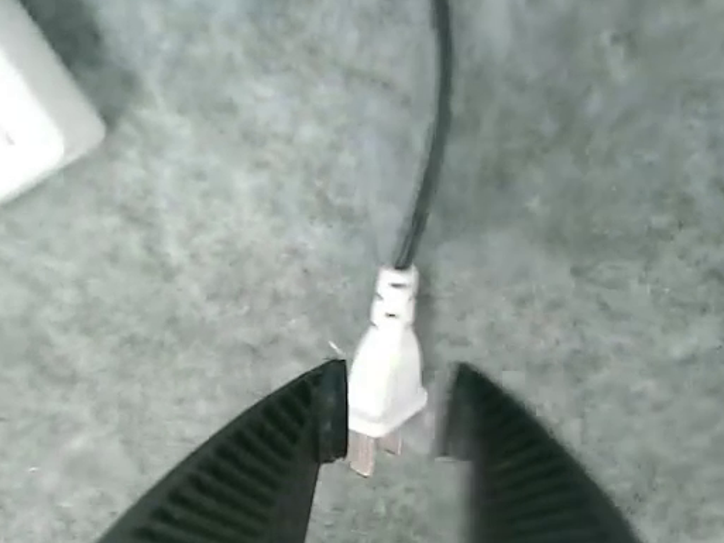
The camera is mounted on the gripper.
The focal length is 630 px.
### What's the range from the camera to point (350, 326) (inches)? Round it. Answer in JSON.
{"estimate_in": 6}

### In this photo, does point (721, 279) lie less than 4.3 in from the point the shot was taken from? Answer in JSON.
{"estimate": false}

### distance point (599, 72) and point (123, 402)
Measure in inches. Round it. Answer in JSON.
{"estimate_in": 6}

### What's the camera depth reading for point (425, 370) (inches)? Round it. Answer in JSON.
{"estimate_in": 6}

